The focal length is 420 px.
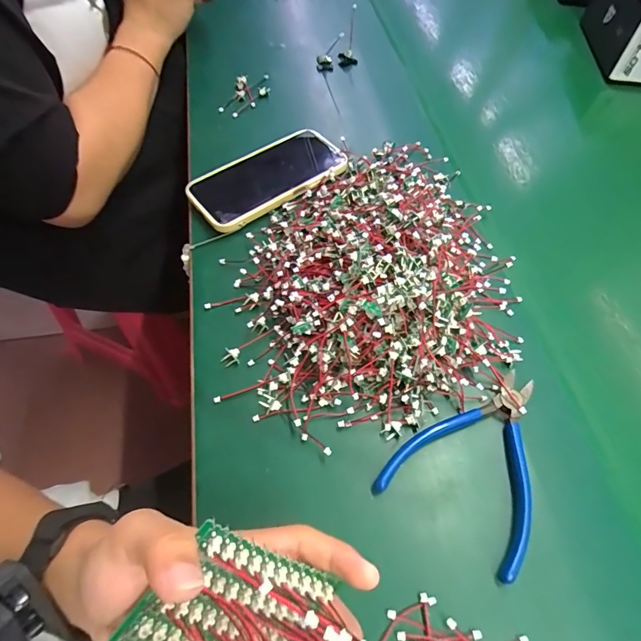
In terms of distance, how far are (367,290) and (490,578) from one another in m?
0.215

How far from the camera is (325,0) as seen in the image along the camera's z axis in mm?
811

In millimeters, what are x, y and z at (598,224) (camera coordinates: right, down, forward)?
(499, -172, 757)

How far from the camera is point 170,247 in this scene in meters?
0.618

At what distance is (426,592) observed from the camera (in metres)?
0.267

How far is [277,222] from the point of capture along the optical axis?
16.64 inches

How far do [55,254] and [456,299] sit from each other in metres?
0.544

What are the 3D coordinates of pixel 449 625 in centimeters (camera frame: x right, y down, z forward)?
(7.8, 18.5, 25.5)

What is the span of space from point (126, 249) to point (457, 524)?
545mm

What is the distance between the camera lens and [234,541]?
0.194 m

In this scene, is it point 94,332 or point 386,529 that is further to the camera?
point 94,332

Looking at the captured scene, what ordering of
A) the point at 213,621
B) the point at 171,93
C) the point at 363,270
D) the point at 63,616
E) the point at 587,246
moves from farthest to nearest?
the point at 587,246 → the point at 171,93 → the point at 363,270 → the point at 63,616 → the point at 213,621

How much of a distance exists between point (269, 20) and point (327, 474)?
79.5 cm

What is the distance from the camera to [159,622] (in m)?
0.199

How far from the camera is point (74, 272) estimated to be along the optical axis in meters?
0.622

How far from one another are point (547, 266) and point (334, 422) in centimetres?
67.7

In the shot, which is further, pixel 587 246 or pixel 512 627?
pixel 587 246

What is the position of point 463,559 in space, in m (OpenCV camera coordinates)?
(0.095, 0.159, 0.279)

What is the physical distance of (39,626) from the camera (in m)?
0.217

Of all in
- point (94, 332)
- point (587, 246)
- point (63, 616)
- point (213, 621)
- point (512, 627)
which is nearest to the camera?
point (213, 621)

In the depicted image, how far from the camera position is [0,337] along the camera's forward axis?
3.723ft

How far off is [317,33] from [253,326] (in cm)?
75.9

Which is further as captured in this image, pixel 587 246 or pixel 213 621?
pixel 587 246
